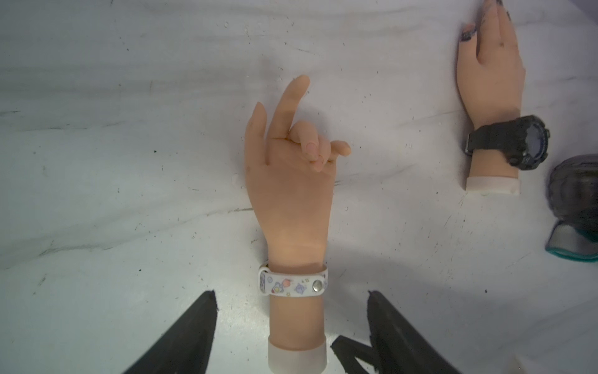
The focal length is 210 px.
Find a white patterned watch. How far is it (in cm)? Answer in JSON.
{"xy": [277, 285], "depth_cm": 16.6}
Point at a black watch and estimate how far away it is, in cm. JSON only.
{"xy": [520, 136], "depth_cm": 21.9}
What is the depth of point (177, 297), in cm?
19.2
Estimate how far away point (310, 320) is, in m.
0.164
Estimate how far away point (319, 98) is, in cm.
23.1
